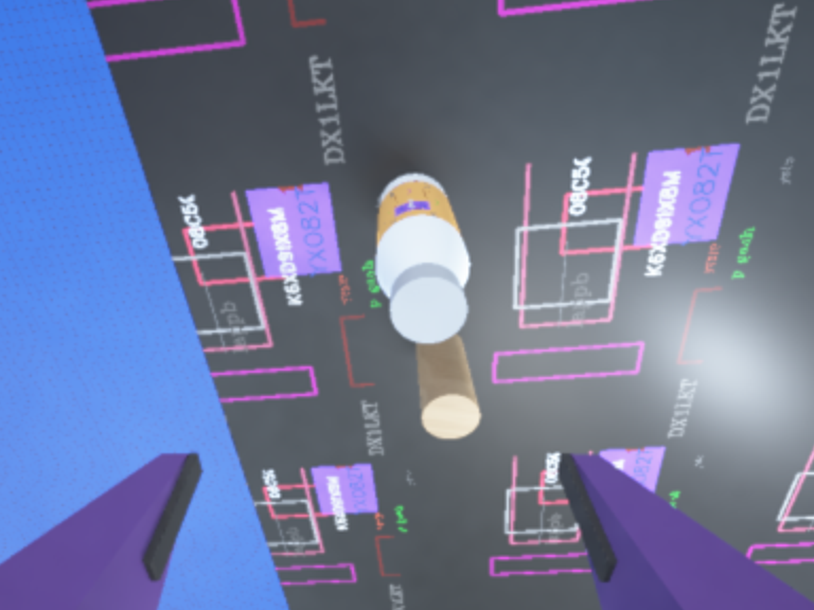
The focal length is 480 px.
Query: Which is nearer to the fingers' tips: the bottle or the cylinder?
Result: the bottle
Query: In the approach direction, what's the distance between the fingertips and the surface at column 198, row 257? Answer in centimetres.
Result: 22.1 cm
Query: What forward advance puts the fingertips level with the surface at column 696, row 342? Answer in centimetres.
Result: 21.5 cm
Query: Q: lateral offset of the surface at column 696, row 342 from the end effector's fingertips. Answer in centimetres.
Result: right by 22.7 cm
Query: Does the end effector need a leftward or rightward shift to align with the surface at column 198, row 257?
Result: left
